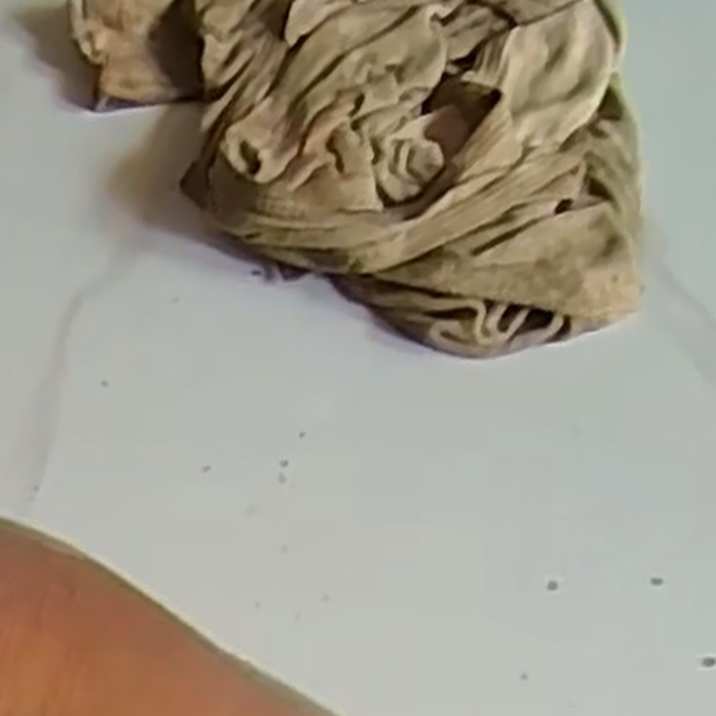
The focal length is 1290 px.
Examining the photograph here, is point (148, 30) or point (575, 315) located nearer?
point (575, 315)

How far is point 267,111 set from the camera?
458 mm

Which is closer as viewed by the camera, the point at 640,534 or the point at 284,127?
the point at 640,534

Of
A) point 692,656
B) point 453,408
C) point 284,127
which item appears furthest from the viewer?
point 284,127

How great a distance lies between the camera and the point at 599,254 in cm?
42.4

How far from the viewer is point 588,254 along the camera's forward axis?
1.382 ft

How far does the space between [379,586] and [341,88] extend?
186mm

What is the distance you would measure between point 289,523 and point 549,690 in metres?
0.087

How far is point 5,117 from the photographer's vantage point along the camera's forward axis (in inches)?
18.56

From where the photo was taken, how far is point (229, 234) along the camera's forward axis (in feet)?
1.399

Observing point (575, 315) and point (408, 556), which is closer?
point (408, 556)

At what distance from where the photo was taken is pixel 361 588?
0.372m

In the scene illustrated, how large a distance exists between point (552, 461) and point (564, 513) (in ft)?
0.055

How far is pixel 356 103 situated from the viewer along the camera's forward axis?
453 mm

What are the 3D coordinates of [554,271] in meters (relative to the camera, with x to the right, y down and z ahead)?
(0.062, -0.027, 0.414)

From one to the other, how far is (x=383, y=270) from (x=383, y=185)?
0.035 m

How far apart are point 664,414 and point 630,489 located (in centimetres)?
2.9

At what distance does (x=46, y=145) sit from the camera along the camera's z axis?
0.467 meters

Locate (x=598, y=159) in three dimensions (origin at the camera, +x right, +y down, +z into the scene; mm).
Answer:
(84, -69, 456)

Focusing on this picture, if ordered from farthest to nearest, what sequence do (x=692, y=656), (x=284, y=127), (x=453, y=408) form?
1. (x=284, y=127)
2. (x=453, y=408)
3. (x=692, y=656)

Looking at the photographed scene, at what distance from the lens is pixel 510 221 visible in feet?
1.376

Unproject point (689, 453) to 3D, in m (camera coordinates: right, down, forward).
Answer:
(0.099, 0.029, 0.396)

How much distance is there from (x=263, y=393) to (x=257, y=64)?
139mm
